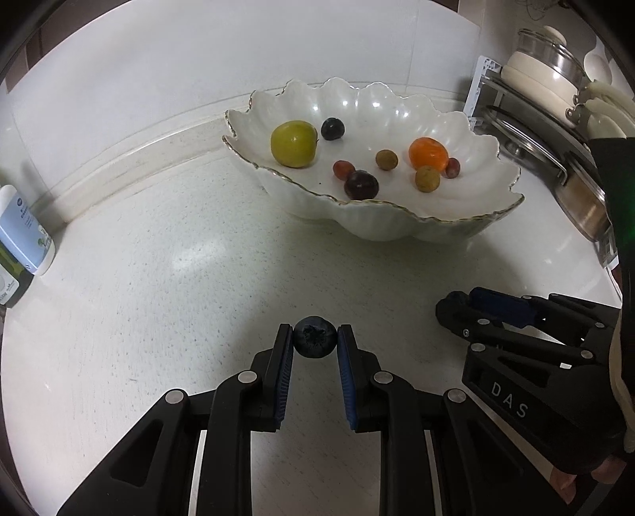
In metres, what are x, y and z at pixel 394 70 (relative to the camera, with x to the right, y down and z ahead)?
(0.128, -0.320, 0.280)

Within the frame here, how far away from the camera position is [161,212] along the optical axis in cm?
21.1

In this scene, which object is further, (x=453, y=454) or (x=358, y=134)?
(x=358, y=134)

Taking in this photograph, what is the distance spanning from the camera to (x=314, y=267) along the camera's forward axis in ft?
0.582

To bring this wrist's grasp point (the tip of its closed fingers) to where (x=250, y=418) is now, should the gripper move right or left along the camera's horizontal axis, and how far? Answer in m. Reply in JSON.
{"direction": "left", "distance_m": 0.020}

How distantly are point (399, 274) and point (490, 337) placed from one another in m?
0.093

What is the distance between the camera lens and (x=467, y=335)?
111 mm

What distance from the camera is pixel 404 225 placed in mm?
127

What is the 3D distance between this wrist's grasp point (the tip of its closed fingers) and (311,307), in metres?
0.031

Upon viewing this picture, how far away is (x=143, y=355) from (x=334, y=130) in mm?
295

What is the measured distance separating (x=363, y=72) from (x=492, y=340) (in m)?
0.377

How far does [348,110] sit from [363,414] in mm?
332

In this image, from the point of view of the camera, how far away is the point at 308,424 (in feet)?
0.389

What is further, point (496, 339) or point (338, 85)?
point (338, 85)

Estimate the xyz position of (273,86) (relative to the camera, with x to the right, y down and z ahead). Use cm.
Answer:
(-5.5, -23.9, 25.1)

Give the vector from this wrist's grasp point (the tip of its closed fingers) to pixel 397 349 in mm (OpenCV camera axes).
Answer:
(52, 16, 13)

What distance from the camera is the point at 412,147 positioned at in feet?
0.728

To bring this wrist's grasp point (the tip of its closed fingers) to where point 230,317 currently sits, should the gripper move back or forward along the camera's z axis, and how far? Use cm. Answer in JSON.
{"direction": "forward", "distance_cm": 2.4}

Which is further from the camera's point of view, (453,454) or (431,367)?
(431,367)

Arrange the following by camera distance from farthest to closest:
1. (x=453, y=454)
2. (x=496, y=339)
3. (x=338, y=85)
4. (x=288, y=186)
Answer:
1. (x=338, y=85)
2. (x=288, y=186)
3. (x=496, y=339)
4. (x=453, y=454)

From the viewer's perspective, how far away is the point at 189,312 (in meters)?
0.155

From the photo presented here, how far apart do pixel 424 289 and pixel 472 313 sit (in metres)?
0.051

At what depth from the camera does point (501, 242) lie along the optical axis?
197mm

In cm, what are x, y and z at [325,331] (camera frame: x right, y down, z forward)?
(0.5, 3.0, 11.5)

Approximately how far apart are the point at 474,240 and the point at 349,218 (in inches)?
5.79

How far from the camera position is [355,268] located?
177 mm

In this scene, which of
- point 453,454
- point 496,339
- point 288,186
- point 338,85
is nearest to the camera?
point 453,454
